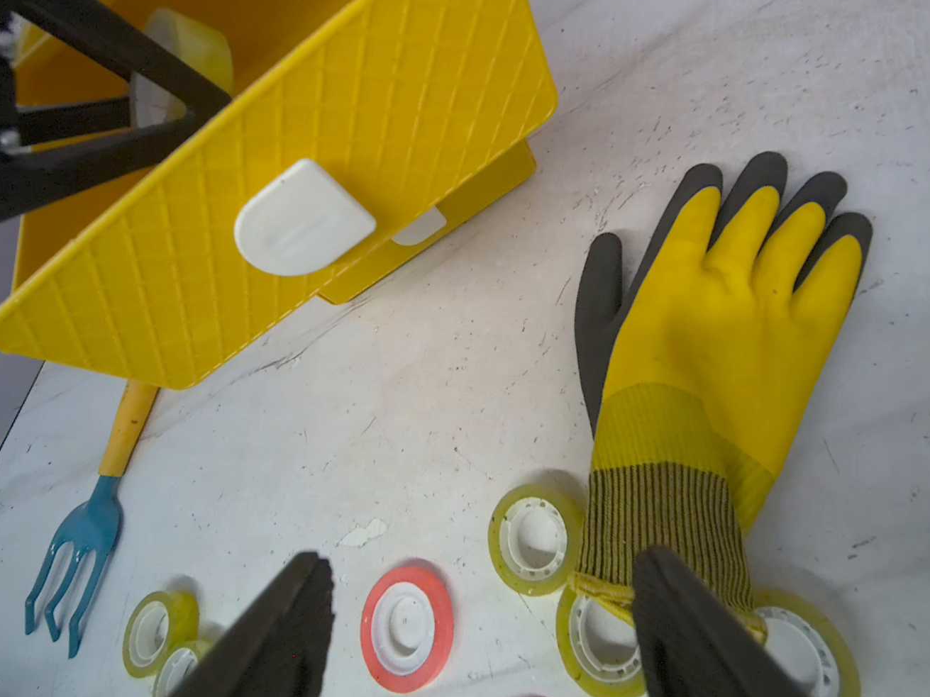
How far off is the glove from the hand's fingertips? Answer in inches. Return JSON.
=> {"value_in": 7.1}
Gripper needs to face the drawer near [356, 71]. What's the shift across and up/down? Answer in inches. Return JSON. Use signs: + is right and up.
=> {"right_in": -1.3, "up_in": 3.2}
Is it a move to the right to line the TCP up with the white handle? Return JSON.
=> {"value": false}
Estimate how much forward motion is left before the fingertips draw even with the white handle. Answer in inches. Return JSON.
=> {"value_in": 3.0}
